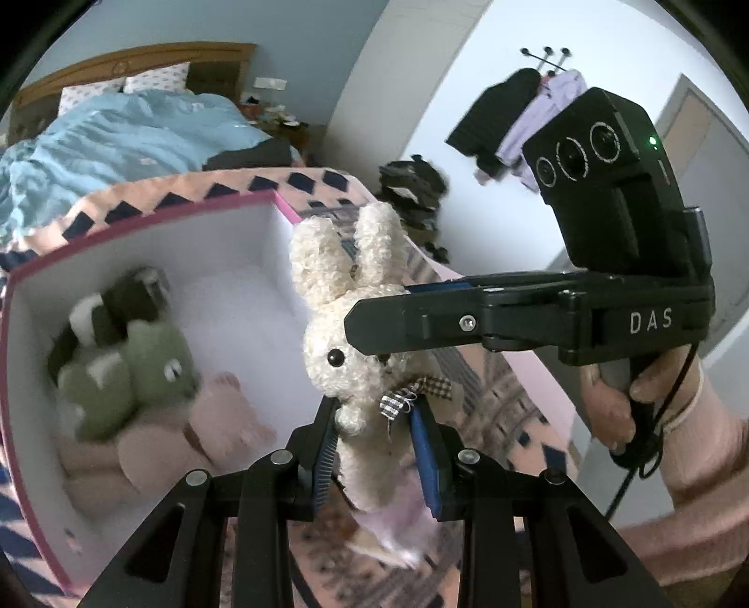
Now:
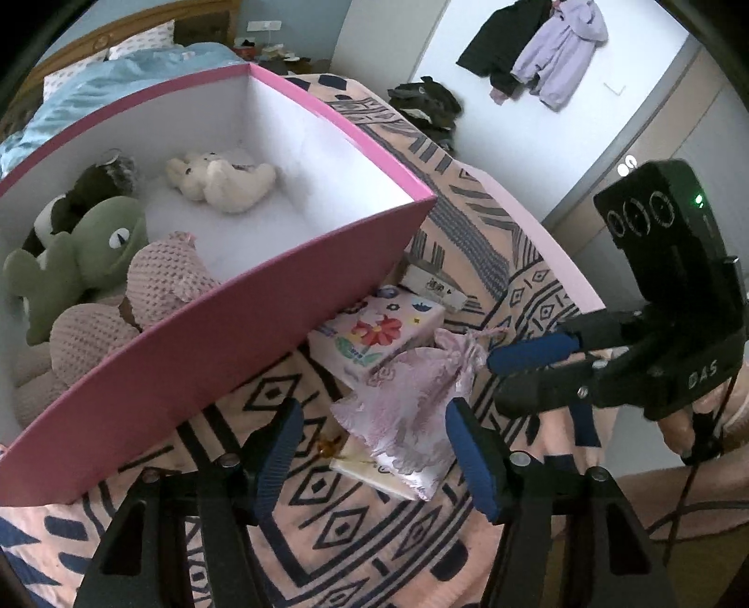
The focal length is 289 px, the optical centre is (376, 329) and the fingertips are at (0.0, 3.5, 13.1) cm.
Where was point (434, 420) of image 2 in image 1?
[421, 518]
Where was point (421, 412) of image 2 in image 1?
[411, 513]
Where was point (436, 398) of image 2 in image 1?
[421, 504]
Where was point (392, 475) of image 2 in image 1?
[391, 553]
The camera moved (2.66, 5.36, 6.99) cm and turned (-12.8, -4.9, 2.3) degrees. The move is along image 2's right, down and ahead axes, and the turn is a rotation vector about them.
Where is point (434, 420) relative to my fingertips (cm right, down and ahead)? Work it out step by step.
In image 1: (421, 518)
Lens distortion: too large to triangulate
Depth by eye ~ 14.3 cm
Right of the camera ~ 3.0 cm
Down from the camera ~ 4.7 cm
From the fingertips = (right, down, depth) - fingertips = (3.0, 4.7, 14.3) - (0.0, 3.5, 13.1) = (3.0, 1.2, 1.2) cm
Between the fingers? maybe
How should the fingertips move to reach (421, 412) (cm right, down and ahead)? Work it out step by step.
In image 1: (411, 513)
Lens distortion: too large to triangulate
Depth by eye ~ 13.9 cm
Right of the camera = (x - centre x) * depth / focal length = (421 - 376) * 13.9 / 289 = 2.2 cm
Down from the camera = (y - centre y) * depth / focal length = (412 - 329) * 13.9 / 289 = 4.0 cm
From the fingertips = (right, down, depth) - fingertips = (2.2, 4.0, 13.9) - (0.0, 3.5, 13.1) = (2.2, 0.5, 0.8) cm
Between the fingers? maybe
